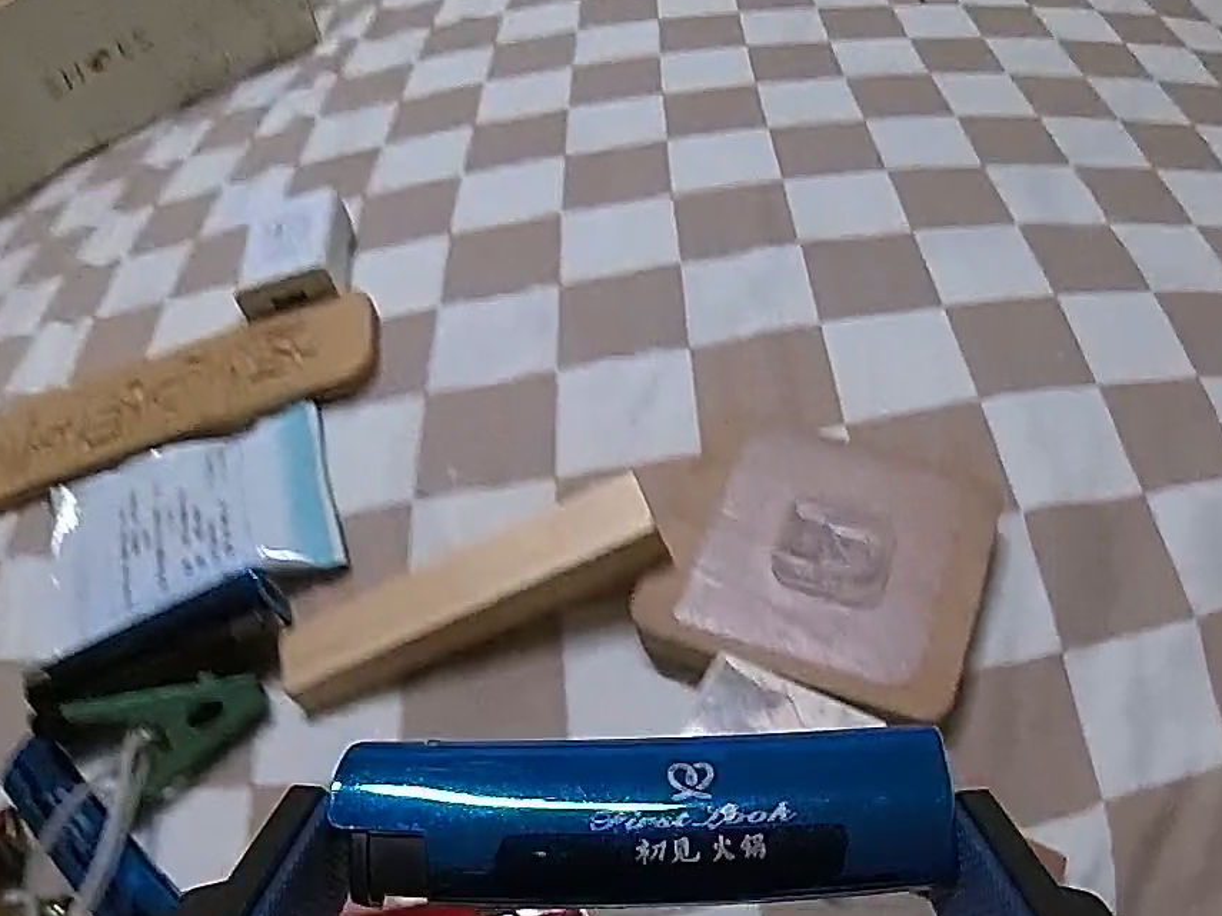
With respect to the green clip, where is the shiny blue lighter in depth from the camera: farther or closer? closer
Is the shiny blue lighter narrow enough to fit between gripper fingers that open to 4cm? yes
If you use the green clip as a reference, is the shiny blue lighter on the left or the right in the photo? right
